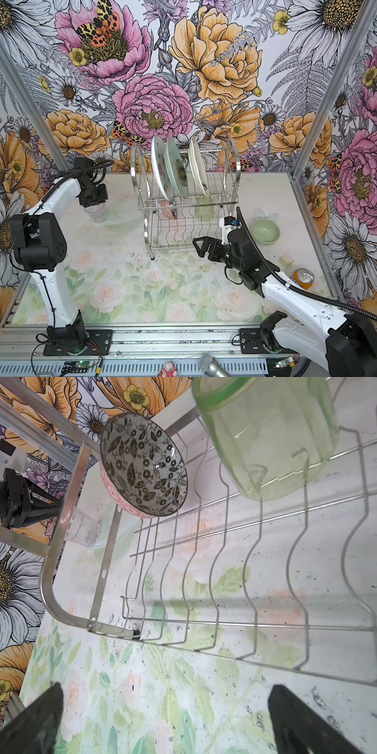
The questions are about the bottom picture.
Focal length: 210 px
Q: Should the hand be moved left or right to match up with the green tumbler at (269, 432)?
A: Hmm, right.
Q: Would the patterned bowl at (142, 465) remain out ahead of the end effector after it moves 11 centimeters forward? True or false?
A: True.
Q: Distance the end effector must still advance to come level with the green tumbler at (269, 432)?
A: Still 9.7 centimeters.
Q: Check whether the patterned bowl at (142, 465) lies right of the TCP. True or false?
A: False.
